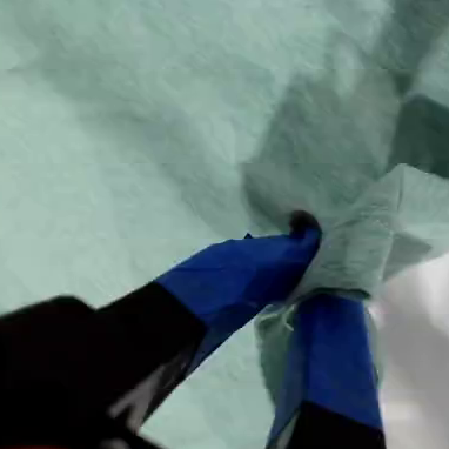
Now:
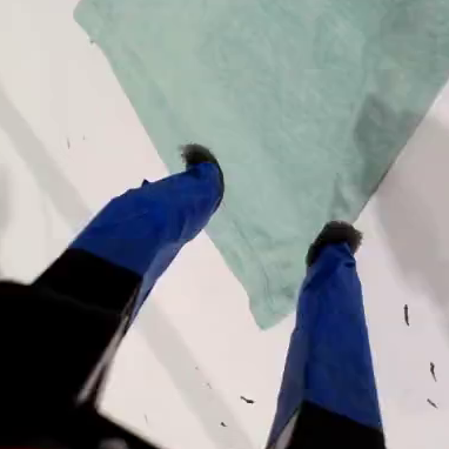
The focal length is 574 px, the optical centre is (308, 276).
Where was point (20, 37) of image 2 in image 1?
out of view
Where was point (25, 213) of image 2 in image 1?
out of view
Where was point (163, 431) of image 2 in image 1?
out of view
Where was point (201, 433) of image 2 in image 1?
out of view
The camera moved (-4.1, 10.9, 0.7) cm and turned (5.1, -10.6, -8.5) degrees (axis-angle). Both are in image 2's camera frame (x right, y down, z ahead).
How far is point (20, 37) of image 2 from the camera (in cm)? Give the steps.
Match in image 1: out of view, so can't triangulate
Depth ≈ 44.1 cm
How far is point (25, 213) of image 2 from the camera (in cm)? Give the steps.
Match in image 1: out of view, so can't triangulate
Depth ≈ 48.0 cm
